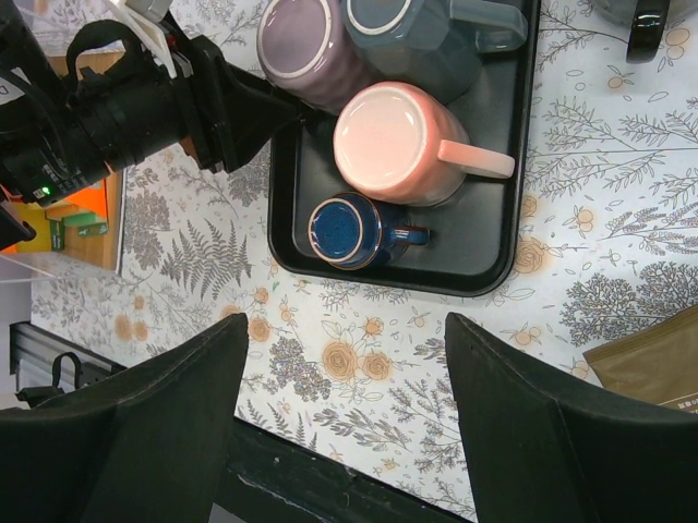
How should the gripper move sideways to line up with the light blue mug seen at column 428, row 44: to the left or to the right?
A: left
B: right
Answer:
B
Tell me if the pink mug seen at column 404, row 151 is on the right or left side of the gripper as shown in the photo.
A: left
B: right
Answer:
B
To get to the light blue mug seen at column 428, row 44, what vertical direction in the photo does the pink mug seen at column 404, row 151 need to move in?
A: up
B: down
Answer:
A
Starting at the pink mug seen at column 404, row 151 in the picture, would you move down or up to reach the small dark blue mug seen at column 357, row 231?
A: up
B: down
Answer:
B
